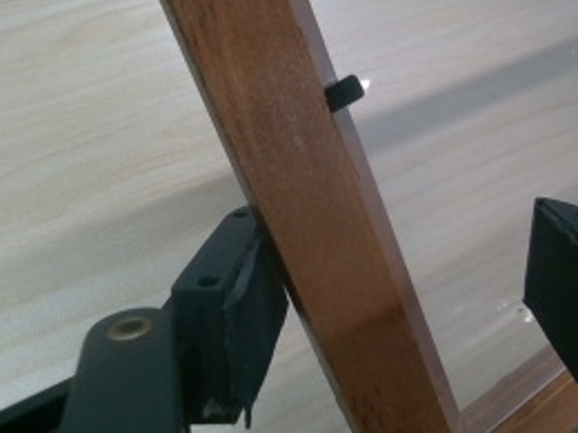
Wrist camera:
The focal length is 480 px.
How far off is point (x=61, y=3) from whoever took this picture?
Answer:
0.232 m
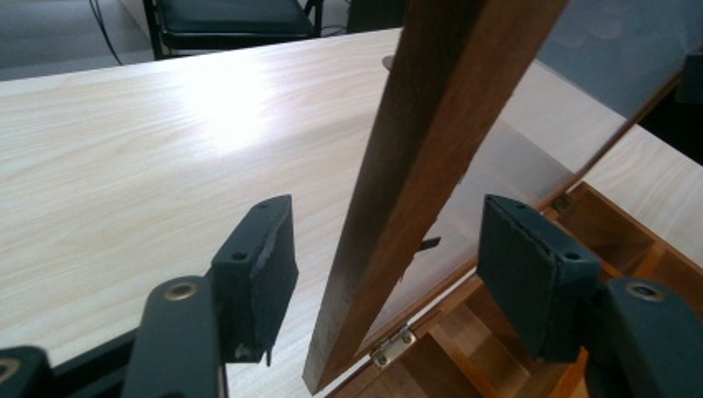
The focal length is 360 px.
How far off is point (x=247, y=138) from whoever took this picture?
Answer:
0.309 m
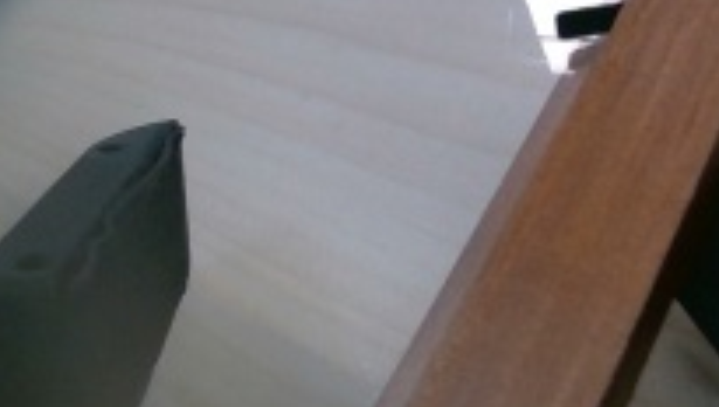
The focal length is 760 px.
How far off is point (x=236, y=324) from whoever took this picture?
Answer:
0.137 m
